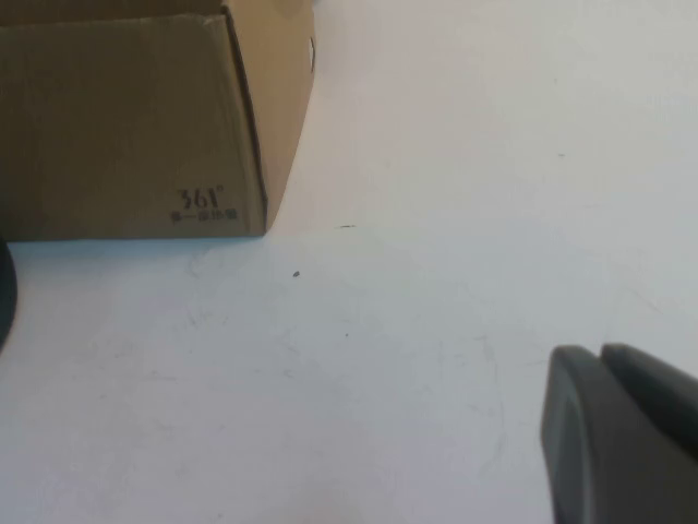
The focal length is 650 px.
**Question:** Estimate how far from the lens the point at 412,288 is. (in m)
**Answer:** Roughly 0.312 m.

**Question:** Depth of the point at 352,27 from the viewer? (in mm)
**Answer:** Looks like 552 mm.

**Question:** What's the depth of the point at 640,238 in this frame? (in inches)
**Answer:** That's 13.0 in.

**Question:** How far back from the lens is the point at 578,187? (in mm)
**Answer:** The depth is 364 mm.

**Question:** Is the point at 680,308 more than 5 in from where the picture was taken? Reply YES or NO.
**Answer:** YES

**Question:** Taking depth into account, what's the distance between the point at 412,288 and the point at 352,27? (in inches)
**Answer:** Straight line: 12.6 in.

